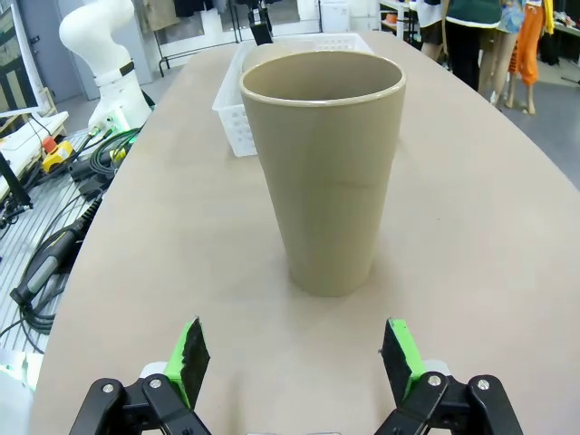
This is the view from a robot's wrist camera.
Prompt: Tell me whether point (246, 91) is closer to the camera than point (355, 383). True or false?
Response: true

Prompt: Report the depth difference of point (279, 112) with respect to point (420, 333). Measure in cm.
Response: -7.9

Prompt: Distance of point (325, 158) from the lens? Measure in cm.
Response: 14.9

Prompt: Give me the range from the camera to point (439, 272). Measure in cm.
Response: 24.8

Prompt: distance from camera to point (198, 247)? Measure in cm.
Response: 29.6

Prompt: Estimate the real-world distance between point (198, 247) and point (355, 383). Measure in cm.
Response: 18.2

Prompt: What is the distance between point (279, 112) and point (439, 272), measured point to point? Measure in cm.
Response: 18.8

